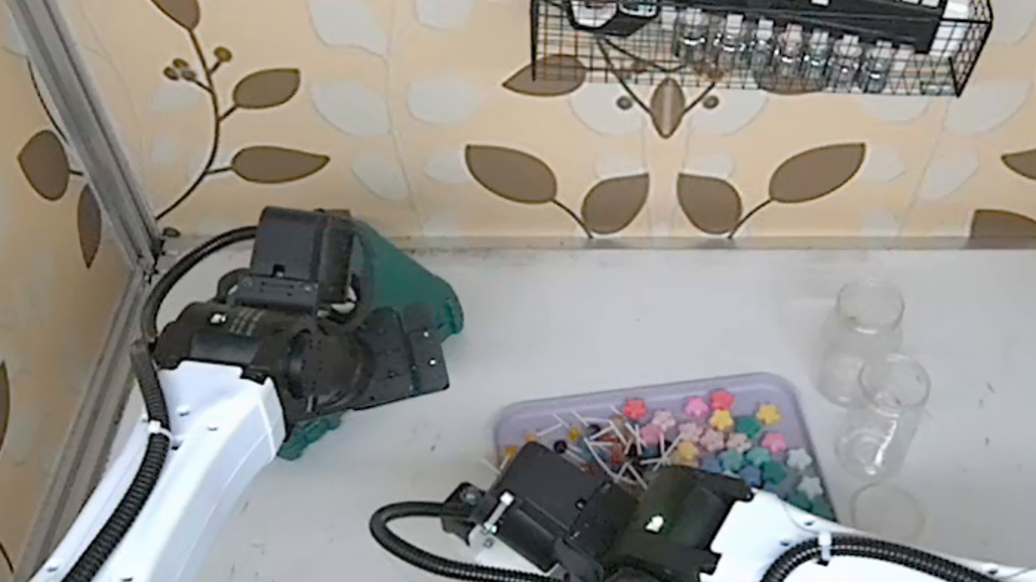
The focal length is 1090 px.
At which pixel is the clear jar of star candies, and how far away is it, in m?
(869, 313), 1.022 m
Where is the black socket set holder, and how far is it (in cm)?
(793, 6), 84.1 cm
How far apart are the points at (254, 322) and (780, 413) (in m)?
0.606
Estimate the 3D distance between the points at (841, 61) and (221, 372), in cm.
56.5
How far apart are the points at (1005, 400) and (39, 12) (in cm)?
100.3
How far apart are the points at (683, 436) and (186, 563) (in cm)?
60.2
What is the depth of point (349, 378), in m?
0.721
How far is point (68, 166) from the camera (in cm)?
113.4
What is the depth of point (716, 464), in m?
1.030
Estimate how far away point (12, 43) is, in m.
1.029
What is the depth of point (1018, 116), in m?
1.133
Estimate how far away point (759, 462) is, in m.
1.033
